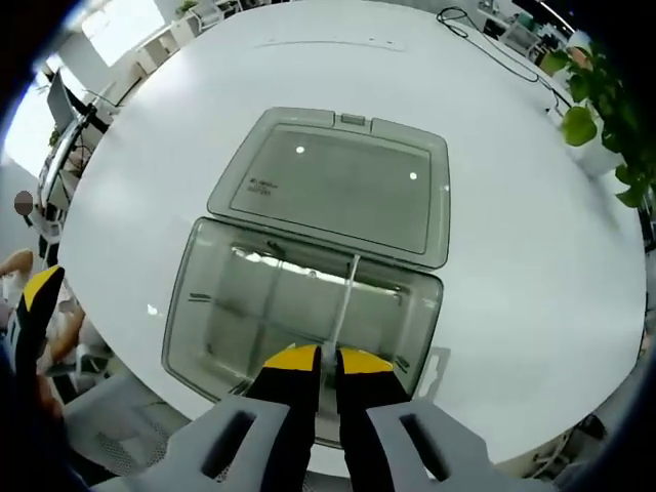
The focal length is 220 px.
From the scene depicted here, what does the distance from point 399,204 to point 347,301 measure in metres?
0.077

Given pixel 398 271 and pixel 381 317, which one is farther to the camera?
pixel 381 317

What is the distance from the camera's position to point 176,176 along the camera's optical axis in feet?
0.647

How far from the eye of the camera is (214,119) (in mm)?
214

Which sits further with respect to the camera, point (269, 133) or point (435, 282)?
point (269, 133)

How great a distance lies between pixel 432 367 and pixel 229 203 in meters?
0.169

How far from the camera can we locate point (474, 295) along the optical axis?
0.147m

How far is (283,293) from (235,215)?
67 mm

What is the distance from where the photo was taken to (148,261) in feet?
0.577

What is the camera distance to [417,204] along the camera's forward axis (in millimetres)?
139

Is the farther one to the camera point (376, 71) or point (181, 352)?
point (376, 71)

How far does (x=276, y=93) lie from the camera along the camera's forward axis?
21.5 cm

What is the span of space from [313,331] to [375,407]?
0.096 meters

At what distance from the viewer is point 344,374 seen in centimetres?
8.1

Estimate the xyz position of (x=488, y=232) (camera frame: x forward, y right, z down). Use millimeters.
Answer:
(158, 145, -17)

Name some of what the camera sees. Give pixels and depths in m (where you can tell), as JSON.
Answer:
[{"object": "clear divider", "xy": [346, 296]}, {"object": "open box", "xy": [190, 302], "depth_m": 0.132}]

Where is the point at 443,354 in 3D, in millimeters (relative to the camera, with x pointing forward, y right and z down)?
(103, 66, 60)

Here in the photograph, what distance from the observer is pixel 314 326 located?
0.495 ft
